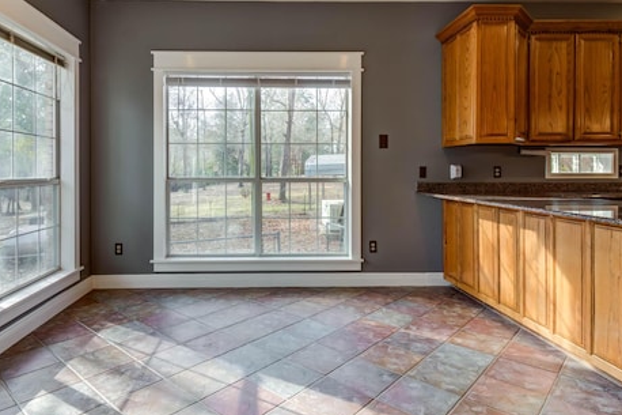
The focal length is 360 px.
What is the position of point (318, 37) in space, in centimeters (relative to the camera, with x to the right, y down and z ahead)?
(6, -160, 331)

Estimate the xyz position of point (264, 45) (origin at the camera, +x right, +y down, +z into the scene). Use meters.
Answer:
(-0.45, -1.51, 3.24)

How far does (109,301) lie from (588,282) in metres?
3.31

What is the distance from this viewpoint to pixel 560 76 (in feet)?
10.8

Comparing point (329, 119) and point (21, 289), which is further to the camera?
point (329, 119)

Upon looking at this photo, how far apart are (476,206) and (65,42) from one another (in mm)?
3502

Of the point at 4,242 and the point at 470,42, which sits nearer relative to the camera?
the point at 4,242

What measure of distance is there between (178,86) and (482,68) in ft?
8.58

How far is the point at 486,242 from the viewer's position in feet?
9.61

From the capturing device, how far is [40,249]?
265 cm

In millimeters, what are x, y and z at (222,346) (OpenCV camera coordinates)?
(-565, 850, 2293)

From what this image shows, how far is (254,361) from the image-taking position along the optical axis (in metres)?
2.14

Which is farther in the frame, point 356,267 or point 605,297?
point 356,267

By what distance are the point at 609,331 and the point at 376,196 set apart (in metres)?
1.88

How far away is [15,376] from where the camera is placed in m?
1.89

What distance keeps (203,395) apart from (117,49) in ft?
9.71

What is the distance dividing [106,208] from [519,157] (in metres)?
3.94

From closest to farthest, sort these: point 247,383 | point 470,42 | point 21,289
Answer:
point 247,383 → point 21,289 → point 470,42

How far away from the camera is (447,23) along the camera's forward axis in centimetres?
343

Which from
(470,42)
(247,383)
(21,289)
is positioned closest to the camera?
(247,383)

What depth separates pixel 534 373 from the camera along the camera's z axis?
2188mm

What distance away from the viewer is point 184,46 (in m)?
3.16

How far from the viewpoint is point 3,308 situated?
2.11 metres
